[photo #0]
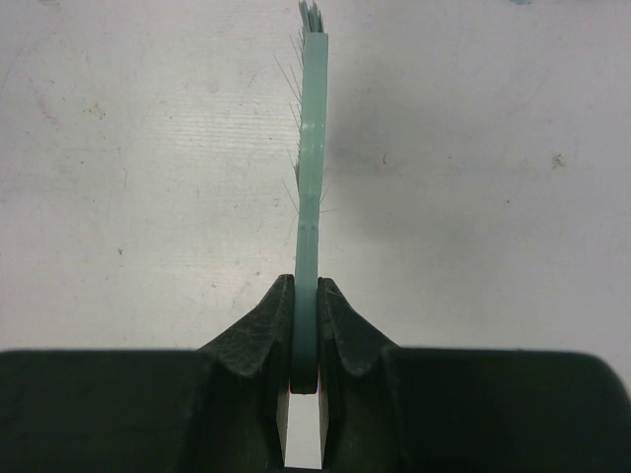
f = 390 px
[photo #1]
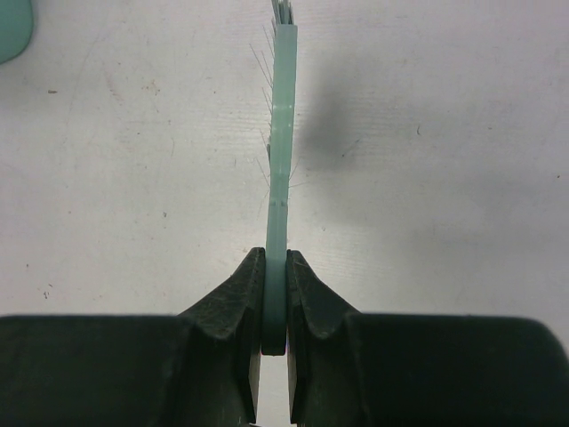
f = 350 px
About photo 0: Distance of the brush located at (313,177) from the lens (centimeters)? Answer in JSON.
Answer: {"value_cm": 14.0}
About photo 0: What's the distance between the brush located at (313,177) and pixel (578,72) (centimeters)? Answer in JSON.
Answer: {"value_cm": 29.3}
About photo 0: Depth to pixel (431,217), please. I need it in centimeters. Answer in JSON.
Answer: {"value_cm": 33.8}
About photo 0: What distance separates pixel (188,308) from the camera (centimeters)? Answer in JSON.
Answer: {"value_cm": 36.9}
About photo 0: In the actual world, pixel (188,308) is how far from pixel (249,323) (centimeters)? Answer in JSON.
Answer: {"value_cm": 29.7}
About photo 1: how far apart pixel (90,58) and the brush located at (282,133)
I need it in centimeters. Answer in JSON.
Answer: {"value_cm": 32.0}
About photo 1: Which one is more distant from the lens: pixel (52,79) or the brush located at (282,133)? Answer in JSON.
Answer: {"value": "pixel (52,79)"}
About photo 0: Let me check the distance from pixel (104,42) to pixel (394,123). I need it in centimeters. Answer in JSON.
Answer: {"value_cm": 25.6}
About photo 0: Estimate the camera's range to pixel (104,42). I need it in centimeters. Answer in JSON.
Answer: {"value_cm": 32.7}
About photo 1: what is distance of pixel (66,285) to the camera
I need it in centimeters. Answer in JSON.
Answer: {"value_cm": 40.9}
